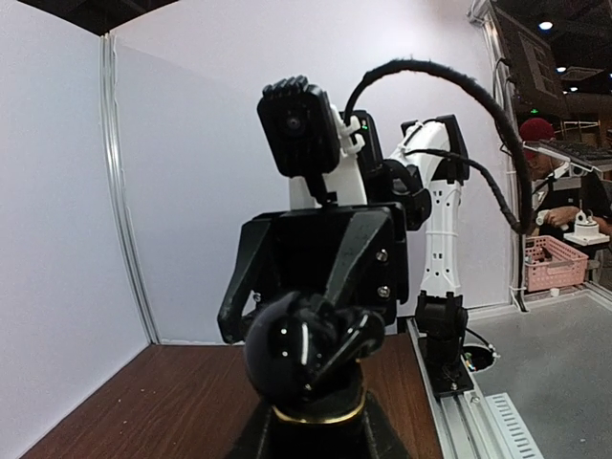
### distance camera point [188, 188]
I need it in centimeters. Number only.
77.2

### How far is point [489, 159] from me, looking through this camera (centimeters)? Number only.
65.2

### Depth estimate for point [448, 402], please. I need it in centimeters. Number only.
43.7

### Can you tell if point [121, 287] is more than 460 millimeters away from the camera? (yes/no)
yes

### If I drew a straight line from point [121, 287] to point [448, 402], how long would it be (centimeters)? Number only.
83.2

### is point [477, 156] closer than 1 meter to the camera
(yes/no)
yes

